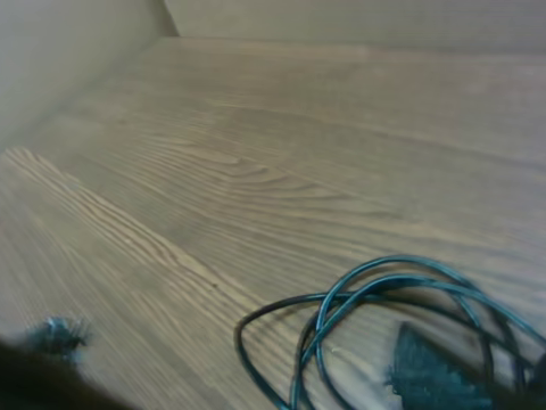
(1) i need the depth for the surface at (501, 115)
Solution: 353 mm
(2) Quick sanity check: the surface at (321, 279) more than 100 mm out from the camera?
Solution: yes
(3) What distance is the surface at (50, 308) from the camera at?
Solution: 337 mm
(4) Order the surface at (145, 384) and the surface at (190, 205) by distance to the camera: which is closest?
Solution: the surface at (145, 384)
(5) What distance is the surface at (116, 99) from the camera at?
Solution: 634 mm
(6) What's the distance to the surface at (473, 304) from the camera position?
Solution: 244 mm
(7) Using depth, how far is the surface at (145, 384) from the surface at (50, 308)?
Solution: 146 mm
